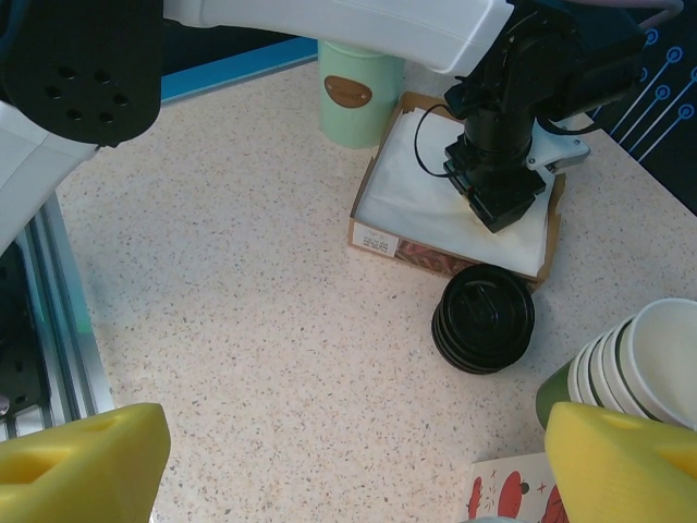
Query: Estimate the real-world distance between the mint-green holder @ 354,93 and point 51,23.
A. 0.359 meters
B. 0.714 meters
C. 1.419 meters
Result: A. 0.359 meters
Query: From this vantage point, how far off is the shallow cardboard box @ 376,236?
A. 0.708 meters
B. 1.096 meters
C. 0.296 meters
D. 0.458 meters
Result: D. 0.458 meters
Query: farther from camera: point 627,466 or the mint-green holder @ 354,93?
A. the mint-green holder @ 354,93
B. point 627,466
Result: A. the mint-green holder @ 354,93
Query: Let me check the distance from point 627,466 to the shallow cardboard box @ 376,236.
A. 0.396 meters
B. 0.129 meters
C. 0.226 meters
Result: A. 0.396 meters
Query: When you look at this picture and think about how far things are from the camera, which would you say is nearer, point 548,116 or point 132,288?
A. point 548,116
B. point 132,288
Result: A. point 548,116
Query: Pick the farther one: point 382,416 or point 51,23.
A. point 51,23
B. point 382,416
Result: B. point 382,416
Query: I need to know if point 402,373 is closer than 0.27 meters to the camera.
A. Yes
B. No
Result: B. No
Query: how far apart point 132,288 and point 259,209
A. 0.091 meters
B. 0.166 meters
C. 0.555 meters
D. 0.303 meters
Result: B. 0.166 meters
